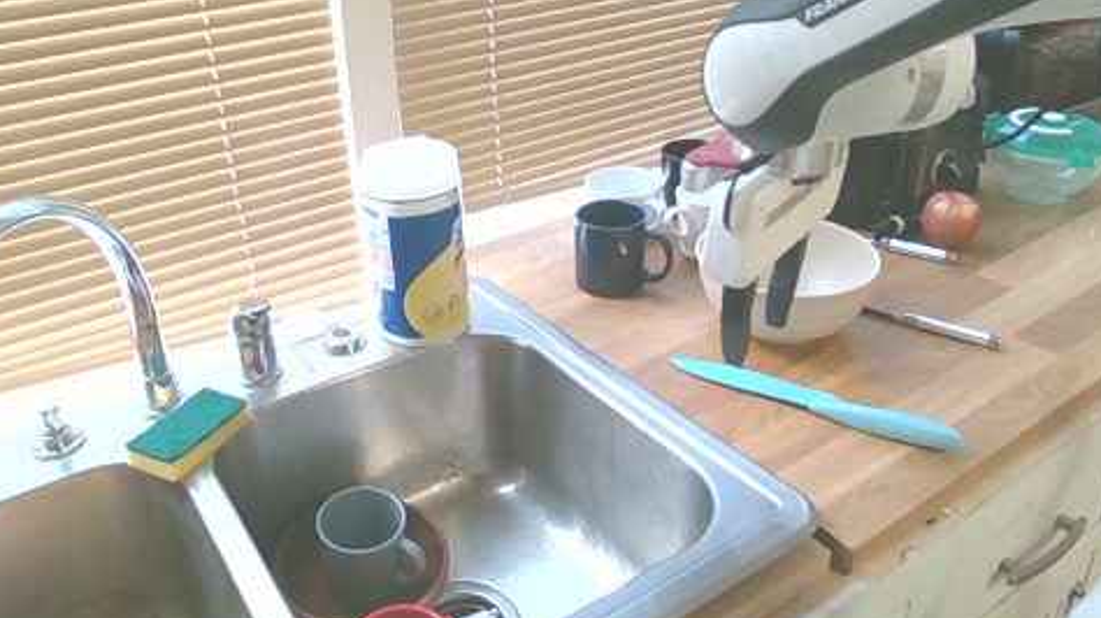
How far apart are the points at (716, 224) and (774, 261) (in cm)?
16.1
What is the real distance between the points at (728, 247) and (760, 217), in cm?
3.5
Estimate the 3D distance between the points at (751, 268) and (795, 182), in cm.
7.7
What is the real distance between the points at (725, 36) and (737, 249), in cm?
17.3
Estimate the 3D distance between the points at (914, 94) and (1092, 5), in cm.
15.3
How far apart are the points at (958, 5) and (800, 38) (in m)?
0.096
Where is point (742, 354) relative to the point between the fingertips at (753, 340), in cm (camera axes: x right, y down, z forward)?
-2.4, 0.5, -4.6
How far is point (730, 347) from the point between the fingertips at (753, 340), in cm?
5.2
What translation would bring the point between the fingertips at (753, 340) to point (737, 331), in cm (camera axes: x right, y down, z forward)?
-3.1, -1.6, -5.5
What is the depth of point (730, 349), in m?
0.765
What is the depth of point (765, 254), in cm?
71.5
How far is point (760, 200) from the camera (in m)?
0.678
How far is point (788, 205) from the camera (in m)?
0.735
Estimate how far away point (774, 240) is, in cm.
72.3
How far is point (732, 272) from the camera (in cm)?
68.3
